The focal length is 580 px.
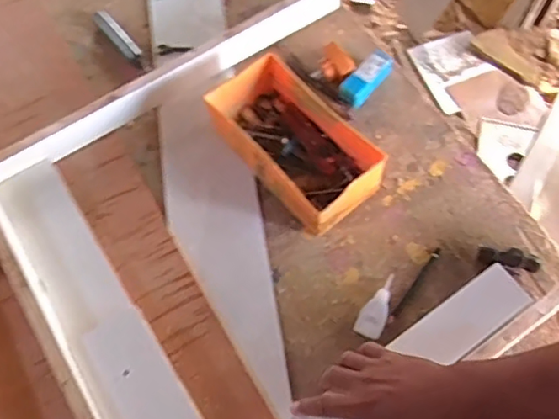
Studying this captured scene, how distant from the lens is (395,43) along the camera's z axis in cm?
184.7

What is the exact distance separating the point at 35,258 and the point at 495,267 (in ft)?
1.878

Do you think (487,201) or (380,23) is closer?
(487,201)

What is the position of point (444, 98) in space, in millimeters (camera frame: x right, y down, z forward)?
(507, -343, 1745)

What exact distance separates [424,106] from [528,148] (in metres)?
0.964

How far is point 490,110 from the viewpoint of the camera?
5.640 ft

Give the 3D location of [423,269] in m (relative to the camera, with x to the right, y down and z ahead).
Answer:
(0.186, 0.078, 0.737)

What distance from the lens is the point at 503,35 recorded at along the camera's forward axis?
5.968ft

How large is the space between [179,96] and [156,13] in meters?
0.186

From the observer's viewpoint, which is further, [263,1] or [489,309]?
[263,1]

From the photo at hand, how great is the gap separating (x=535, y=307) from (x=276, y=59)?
1.510ft

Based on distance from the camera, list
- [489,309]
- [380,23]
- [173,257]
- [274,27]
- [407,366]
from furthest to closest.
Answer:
[380,23], [274,27], [173,257], [489,309], [407,366]

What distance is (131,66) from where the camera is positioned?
90.6cm

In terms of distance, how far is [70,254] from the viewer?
75.8 centimetres

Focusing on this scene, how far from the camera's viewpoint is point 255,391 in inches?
26.15

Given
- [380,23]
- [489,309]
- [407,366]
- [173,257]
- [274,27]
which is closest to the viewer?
[407,366]

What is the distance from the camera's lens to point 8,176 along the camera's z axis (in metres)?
0.808

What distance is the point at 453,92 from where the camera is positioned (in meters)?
1.728

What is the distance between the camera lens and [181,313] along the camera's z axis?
72.1 centimetres

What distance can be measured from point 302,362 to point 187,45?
0.529 metres

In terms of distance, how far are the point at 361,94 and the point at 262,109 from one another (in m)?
0.146

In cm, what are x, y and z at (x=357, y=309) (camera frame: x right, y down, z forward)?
(9.8, 12.5, 71.8)

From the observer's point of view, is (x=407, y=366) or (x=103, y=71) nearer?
(x=407, y=366)
